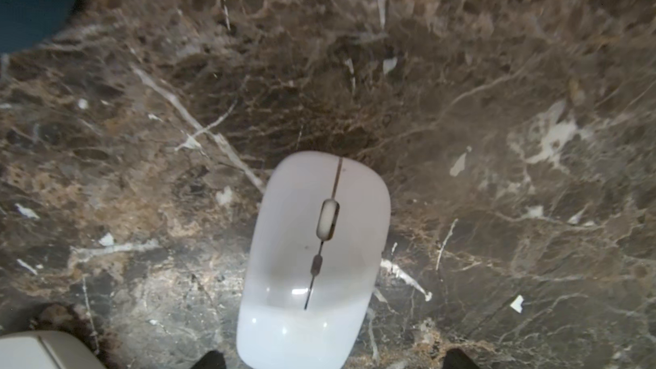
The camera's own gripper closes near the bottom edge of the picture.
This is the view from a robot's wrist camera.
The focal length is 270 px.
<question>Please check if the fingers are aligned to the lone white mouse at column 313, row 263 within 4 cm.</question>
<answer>yes</answer>
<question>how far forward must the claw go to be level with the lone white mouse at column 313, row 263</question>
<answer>2.9 cm</answer>
